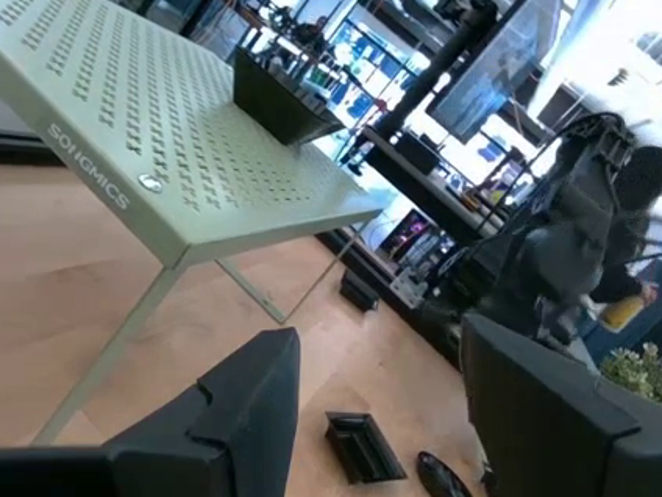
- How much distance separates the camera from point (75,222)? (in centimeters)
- 39.9cm
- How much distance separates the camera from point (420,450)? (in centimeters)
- 48.0cm
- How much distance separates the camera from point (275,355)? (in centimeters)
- 8.5cm
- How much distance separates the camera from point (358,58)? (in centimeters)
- 401.4cm
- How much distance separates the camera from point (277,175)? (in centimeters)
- 29.8cm
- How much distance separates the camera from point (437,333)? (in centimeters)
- 75.1cm
